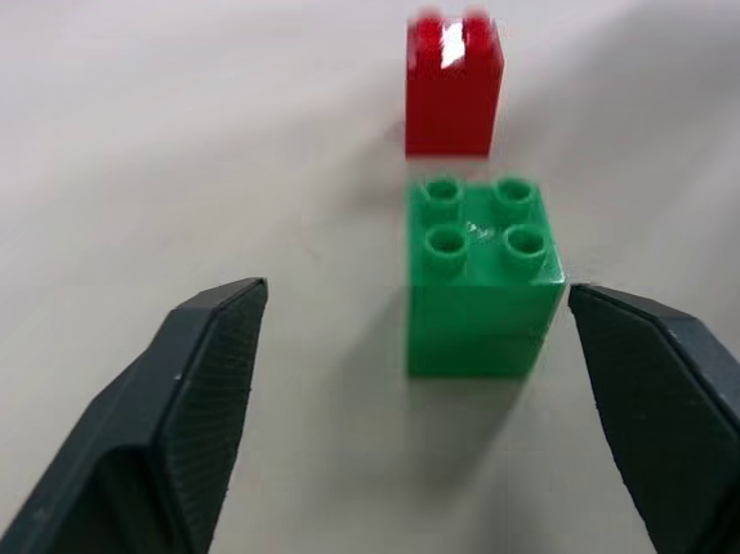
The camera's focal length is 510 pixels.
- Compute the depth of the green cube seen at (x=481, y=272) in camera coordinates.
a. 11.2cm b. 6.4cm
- a
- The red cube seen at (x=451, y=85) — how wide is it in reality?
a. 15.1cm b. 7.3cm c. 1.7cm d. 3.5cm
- d
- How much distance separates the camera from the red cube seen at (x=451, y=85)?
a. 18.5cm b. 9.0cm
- a
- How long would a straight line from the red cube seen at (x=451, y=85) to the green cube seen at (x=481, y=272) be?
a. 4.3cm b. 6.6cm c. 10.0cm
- c
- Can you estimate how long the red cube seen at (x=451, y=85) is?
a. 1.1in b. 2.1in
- b
